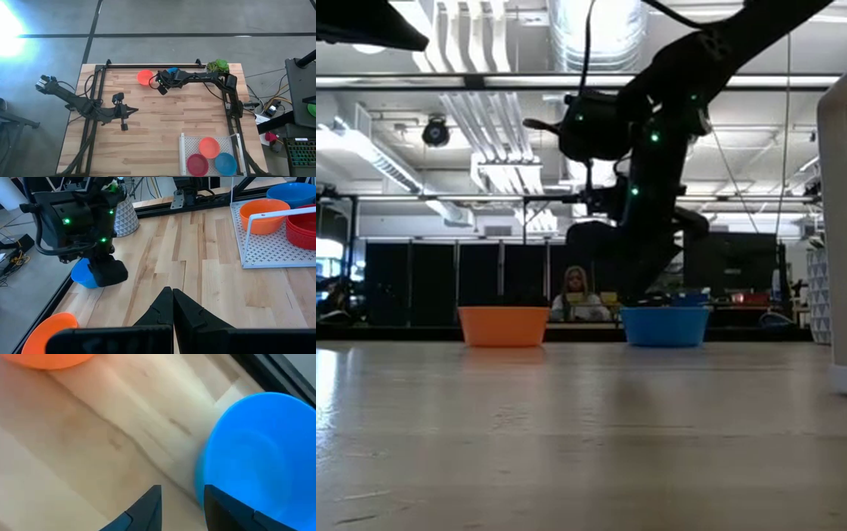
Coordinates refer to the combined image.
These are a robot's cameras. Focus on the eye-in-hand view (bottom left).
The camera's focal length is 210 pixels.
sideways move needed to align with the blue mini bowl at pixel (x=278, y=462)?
right 8.7 centimeters

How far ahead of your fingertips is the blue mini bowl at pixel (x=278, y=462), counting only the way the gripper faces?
7.5 centimeters

